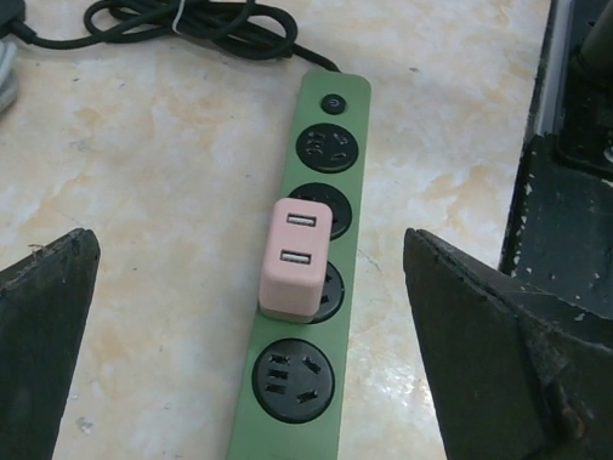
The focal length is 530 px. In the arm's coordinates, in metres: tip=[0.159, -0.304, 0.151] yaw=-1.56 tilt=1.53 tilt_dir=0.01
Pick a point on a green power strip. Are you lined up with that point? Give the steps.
Green power strip: pixel (291, 386)
Going straight down, the gripper lands at: (251, 366)
Error right in the image ≈ 0.017 m
Error up in the image ≈ -0.009 m
Image right, in the arm's axes = (cos(yaw), sin(yaw)) = (cos(-1.56), sin(-1.56)) = (0.011, -1.000)
Image up, in the arm's axes = (-sin(yaw), cos(yaw)) = (1.000, 0.011)
Move = error right × image right + error up × image up = 0.017 × (0.011, -1.000) + (-0.009) × (1.000, 0.011) = (-0.009, -0.017) m
Goal = tip + move = (0.159, -0.304) + (-0.009, -0.017) = (0.150, -0.321) m
Distance to move = √((-0.009)² + (-0.017)²) = 0.019 m
Lined up (within 0.02 m)? 0.019 < 0.02, so yes
